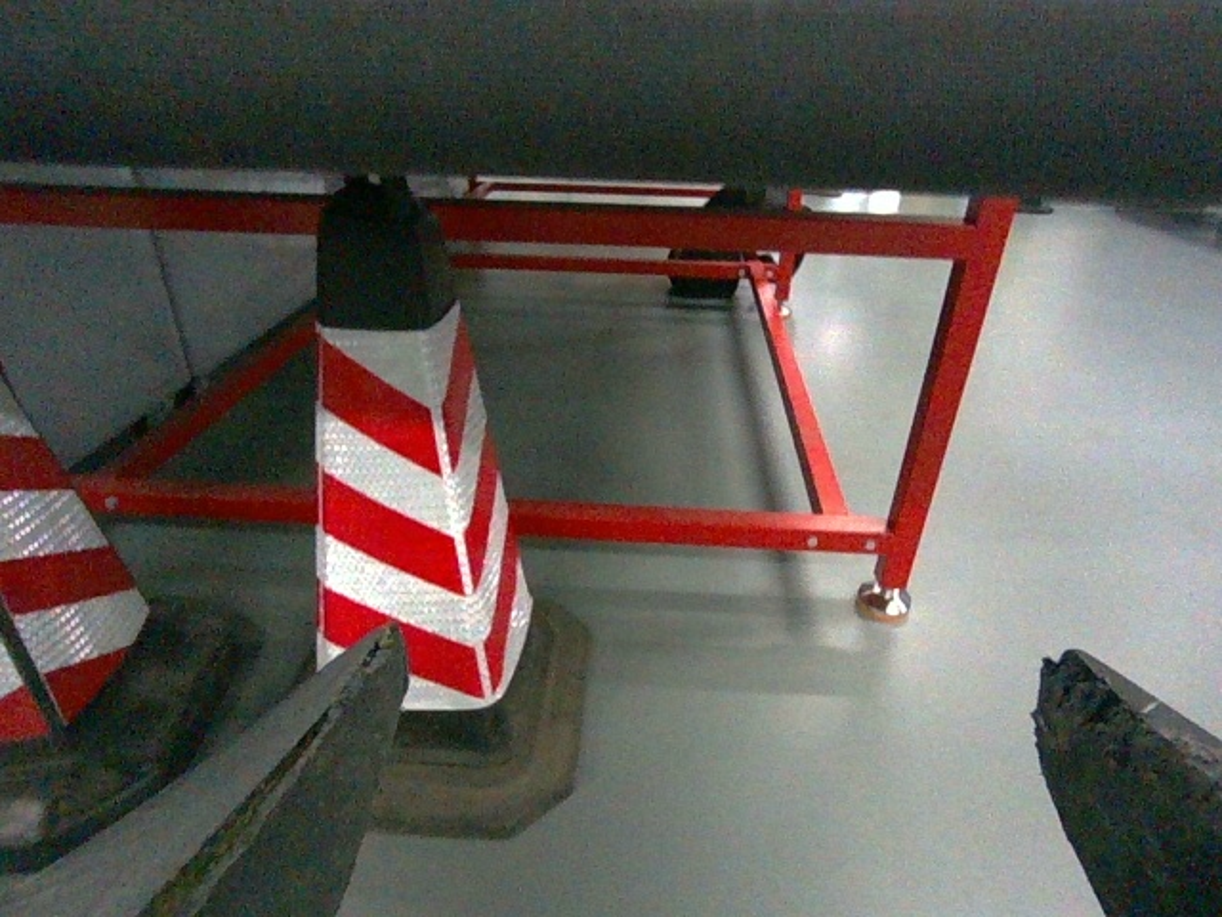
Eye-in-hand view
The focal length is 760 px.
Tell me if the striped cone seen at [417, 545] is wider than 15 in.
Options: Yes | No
No
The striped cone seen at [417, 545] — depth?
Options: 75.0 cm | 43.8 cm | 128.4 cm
75.0 cm
